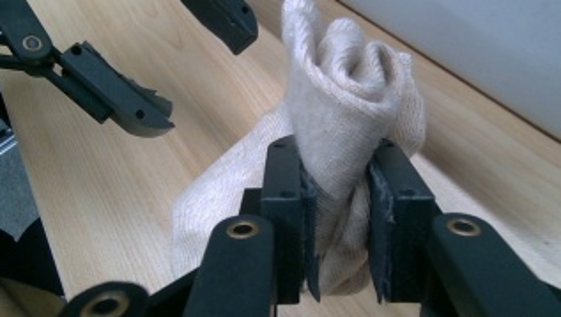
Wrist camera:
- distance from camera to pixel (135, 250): 20 cm
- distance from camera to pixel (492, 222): 16 cm
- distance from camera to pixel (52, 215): 23 cm
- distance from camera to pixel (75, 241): 21 cm
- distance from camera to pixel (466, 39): 16 cm
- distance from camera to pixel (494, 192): 16 cm
